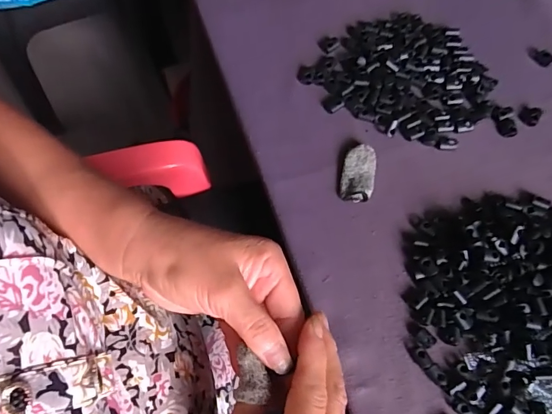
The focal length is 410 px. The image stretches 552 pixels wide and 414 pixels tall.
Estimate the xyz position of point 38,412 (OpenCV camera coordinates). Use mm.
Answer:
(-107, 92, 169)

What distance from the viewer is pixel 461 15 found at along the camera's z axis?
1.398 feet

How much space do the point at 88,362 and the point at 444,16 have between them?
429 mm

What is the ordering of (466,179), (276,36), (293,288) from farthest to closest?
(276,36)
(466,179)
(293,288)

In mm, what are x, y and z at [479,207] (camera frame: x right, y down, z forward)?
(167, 2, 358)

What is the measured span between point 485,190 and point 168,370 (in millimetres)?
298

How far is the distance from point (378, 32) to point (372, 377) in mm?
318

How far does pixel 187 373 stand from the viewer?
27.7cm

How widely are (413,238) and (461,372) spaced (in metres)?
0.109

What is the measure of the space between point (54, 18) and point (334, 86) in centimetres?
64.9

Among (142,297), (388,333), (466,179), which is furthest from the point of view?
(466,179)

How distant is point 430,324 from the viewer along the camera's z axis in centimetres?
32.2

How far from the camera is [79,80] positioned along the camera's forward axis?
3.658ft

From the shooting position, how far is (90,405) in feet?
0.623

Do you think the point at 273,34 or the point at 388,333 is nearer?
the point at 388,333

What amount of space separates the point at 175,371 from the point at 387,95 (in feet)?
0.977

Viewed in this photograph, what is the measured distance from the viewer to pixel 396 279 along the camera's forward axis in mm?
339

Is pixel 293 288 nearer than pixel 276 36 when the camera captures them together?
Yes

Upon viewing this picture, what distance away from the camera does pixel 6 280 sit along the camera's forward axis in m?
0.176

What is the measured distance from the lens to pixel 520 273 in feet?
1.036

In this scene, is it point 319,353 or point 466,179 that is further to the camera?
point 466,179

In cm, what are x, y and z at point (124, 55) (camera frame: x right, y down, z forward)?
(-39.9, -38.9, 109.4)

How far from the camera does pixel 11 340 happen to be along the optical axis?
0.563ft
